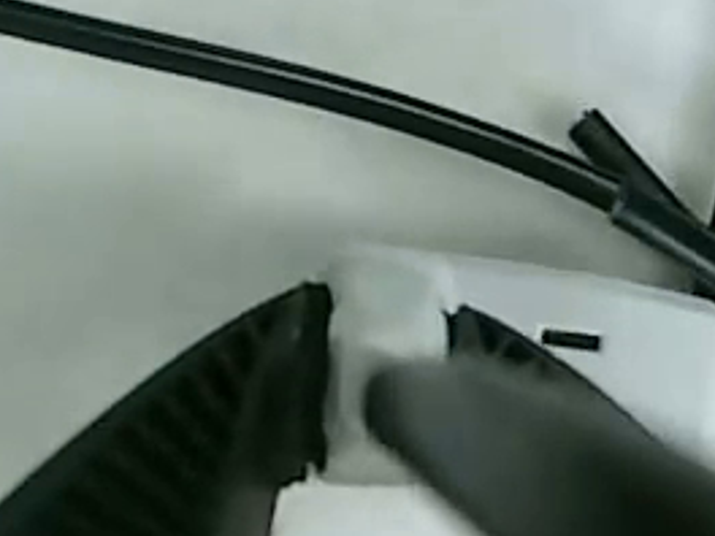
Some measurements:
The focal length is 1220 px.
Input: Work out how far pixel (459, 144) is from the camera's viewpoint. [centimetres] Digits only.
Output: 15.1
Input: Please compute the straight-line distance between pixel (494, 220) and pixel (618, 374). [centimetres] Digits only.
Output: 2.6
Input: Tell me how far into the scene pixel (645, 385) sits, measured from the camera. [centimetres] Digits only.
Output: 13.9
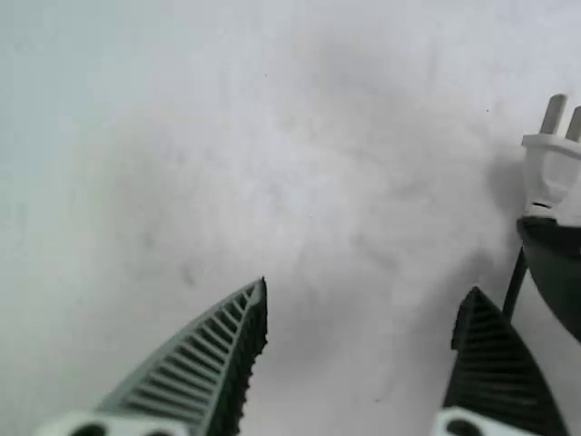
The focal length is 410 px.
Input: Work out how far pixel (322, 41) is from the camera's viewpoint. [centimetres] Digits only.
Output: 19.9
Input: Please compute the straight-line distance between pixel (322, 41) and pixel (34, 147). [centimetres] Digits only.
Output: 16.1
Input: Tell me how far into the scene pixel (531, 244) sits, measured from the camera. [centimetres] Digits only.
Output: 10.8
